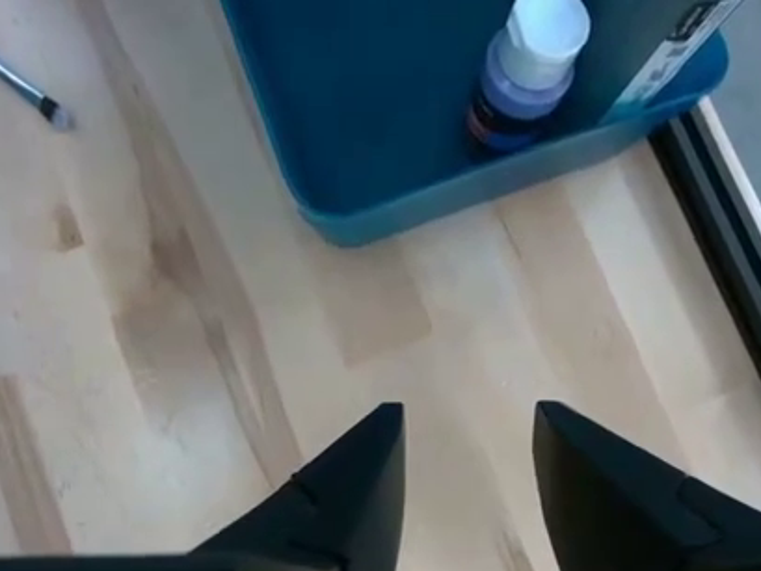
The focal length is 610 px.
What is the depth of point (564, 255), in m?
0.293
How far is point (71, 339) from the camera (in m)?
0.262
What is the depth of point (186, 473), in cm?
25.8
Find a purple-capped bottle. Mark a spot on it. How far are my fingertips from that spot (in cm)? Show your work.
Where the fingertips would meet: at (483, 433), depth ≈ 10.9 cm
Purple-capped bottle: at (536, 45), depth ≈ 19.7 cm
Ahead = object depth − fingertip depth = 19.7 − 10.9 = 8.8 cm
Right of the fingertips ≈ 2.6 cm
Down from the fingertips ≈ -11.1 cm
Distance = √(ahead² + right² + down²) = √(8.8² + 2.6² + (-11.1)²) = 14.4 cm
